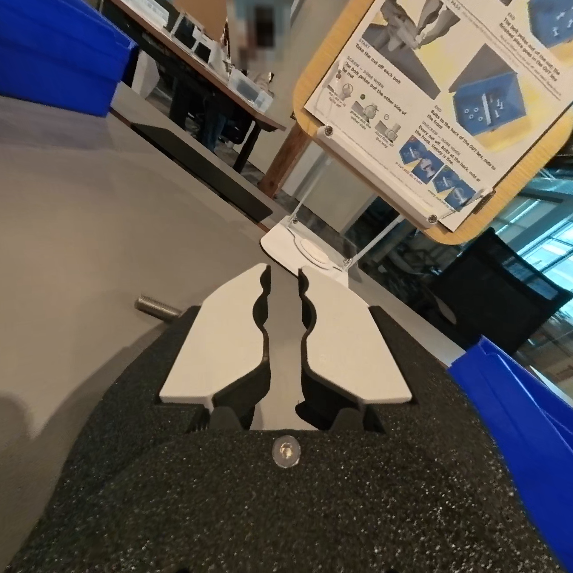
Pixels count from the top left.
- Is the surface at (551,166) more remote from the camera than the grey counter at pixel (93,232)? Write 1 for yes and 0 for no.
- 1
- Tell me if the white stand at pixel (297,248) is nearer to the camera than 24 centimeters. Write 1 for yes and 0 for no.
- 0
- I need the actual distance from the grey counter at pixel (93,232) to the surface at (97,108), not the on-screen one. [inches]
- About 10.1 inches, straight-line.
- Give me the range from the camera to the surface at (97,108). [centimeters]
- 32.3 centimeters.
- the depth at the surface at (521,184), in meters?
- 0.342 meters.
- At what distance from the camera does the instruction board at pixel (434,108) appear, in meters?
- 0.325 meters from the camera.
